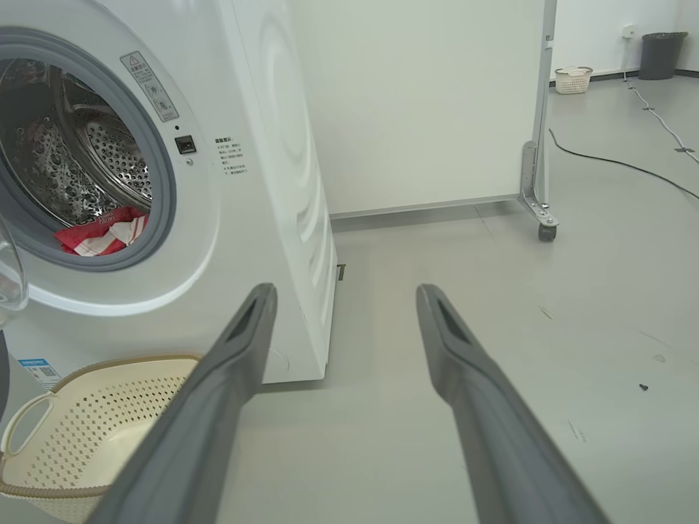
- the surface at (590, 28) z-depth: 2613 mm
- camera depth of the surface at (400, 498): 502 mm
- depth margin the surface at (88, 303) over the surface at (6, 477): 169 mm
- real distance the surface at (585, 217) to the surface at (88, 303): 1311 mm
